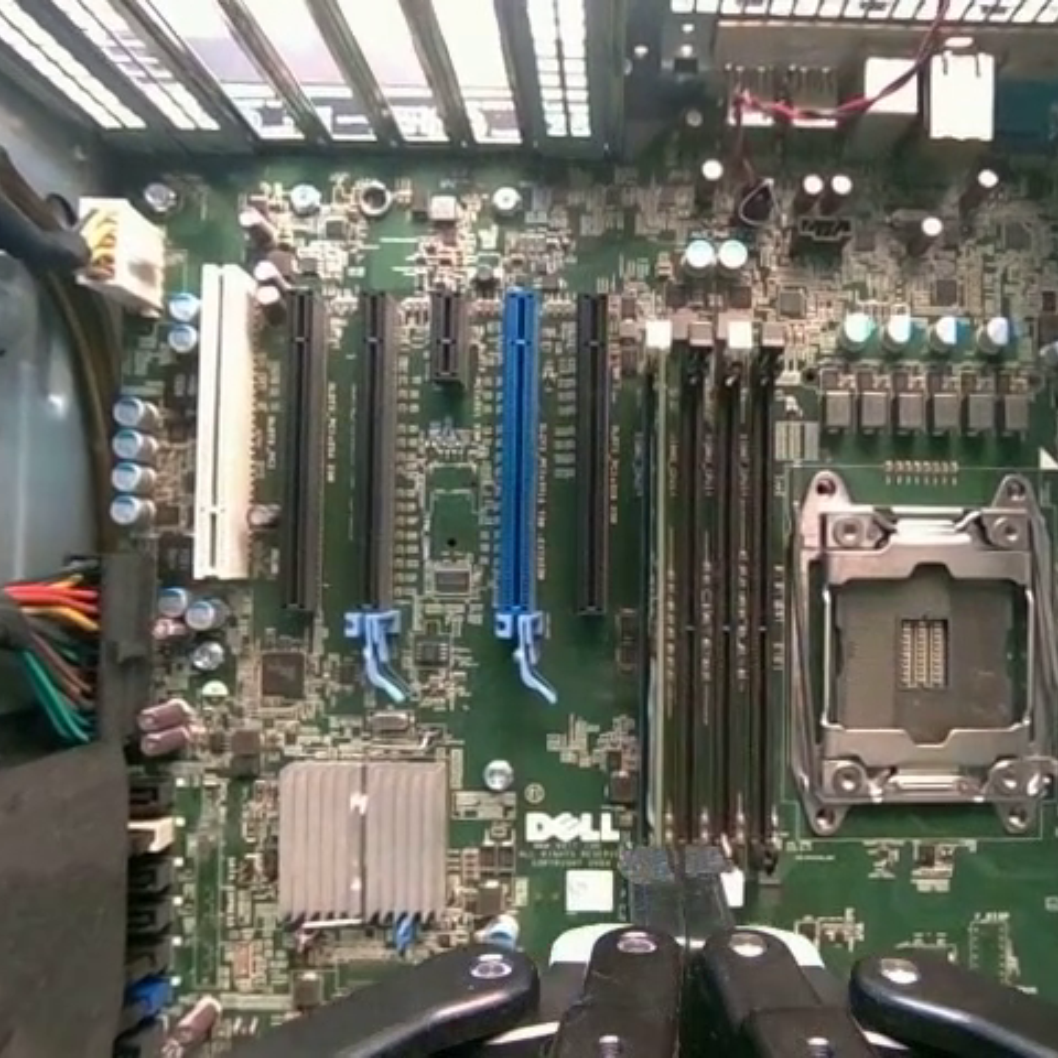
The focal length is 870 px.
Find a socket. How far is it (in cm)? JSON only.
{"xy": [926, 653], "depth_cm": 25.0}
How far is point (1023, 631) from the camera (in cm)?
25.0
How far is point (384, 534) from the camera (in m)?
0.242
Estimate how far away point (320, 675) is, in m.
0.247
